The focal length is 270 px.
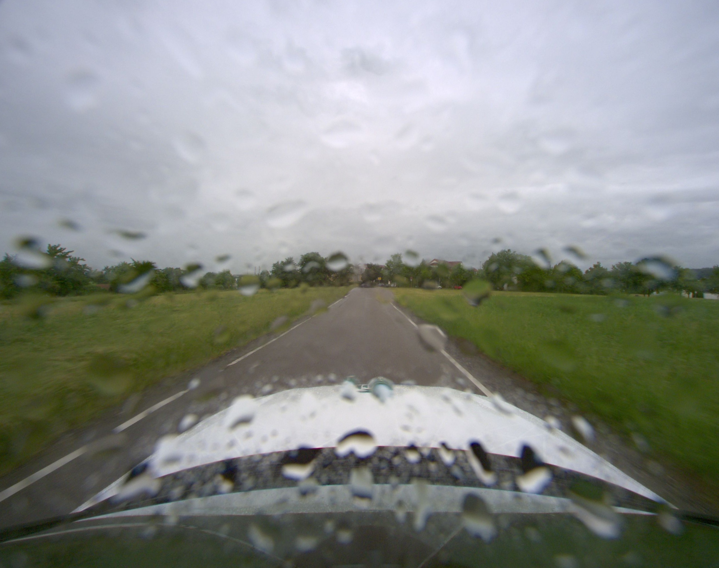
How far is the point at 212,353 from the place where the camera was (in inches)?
232

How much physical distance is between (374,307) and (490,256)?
63.8 m

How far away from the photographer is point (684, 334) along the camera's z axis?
560cm

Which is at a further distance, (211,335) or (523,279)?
(523,279)

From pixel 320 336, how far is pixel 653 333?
776 cm

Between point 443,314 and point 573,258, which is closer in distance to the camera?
point 443,314

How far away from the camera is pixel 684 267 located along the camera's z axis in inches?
2394

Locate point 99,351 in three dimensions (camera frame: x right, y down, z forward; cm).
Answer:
(-458, 118, 465)

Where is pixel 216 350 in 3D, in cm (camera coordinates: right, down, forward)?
(-337, 153, 613)

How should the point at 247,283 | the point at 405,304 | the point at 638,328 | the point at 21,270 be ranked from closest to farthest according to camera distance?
the point at 638,328 → the point at 405,304 → the point at 21,270 → the point at 247,283

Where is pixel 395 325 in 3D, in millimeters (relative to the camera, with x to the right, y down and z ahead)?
(1135, 1540, 9701)

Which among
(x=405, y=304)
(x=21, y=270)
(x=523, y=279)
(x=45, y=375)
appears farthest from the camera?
(x=523, y=279)

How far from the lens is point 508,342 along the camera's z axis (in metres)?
5.81

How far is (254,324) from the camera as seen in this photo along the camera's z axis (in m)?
8.70

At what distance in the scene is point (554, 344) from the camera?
5.29 m

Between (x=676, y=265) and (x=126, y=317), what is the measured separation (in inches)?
3798

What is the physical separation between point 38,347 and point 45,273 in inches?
2125

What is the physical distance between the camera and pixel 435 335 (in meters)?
8.19

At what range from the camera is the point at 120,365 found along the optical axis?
4110 millimetres

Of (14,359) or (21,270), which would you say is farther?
(21,270)

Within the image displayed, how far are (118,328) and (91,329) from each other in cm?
75

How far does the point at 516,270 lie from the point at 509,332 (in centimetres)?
6936

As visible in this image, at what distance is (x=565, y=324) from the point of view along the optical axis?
23.0 ft
